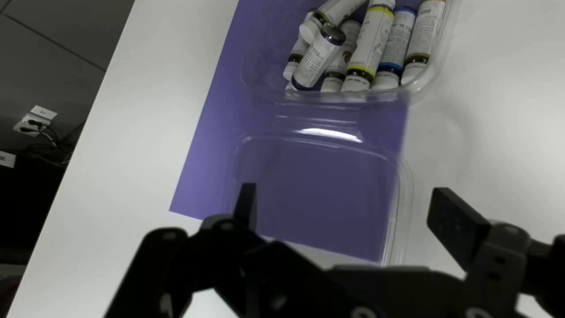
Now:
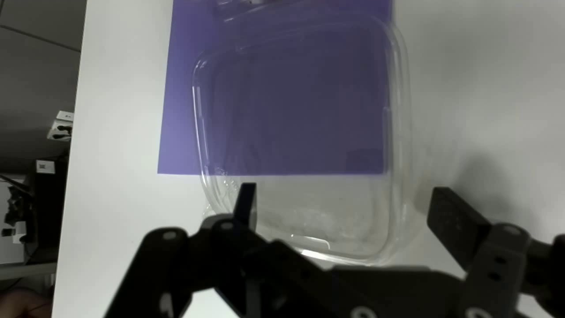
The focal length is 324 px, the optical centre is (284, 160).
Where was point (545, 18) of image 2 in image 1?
[504, 186]
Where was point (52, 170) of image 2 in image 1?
[11, 164]
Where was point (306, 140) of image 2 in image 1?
[321, 222]
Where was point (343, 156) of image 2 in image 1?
[349, 242]
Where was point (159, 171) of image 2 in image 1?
[171, 209]
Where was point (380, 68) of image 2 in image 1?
[388, 184]
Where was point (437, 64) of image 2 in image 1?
[430, 194]
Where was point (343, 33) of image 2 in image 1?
[364, 148]
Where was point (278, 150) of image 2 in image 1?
[294, 223]
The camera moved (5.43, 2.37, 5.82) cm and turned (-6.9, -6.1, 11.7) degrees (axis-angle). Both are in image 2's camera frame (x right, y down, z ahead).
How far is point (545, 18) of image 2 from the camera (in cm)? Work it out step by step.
Same point in image 1: (504, 186)
Lens distortion: small
Corrected for the turn = (504, 186) rotated by (6.9, 6.1, -11.7) degrees = (557, 95)
Shift in y = 95 − 18 = 77 px
Pixels from centre = 95 − 160 = -65 px
Depth = (focal length × move down − pixels from centre × move ahead) ÷ shift = (324 × 2.37 − (-65) × 5.82) ÷ 77 = (767.88 − (-378.3)) ÷ 77 = 1146.18 ÷ 77 = 14.9 cm
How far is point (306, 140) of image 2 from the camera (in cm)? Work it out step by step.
Same point in image 1: (321, 222)
Lens distortion: small
Corrected for the turn = (321, 222) rotated by (6.9, 6.1, -11.7) degrees = (364, 171)
Shift in x = 364 − 306 = 58 px
Pixels from centre = 364 − 284 = 80 px
Depth = (focal length × move right − pixels from centre × move ahead) ÷ shift = (324 × 5.43 − 80 × 5.82) ÷ 58 = (1759.32 − 465.6) ÷ 58 = 1293.72 ÷ 58 = 22.3 cm
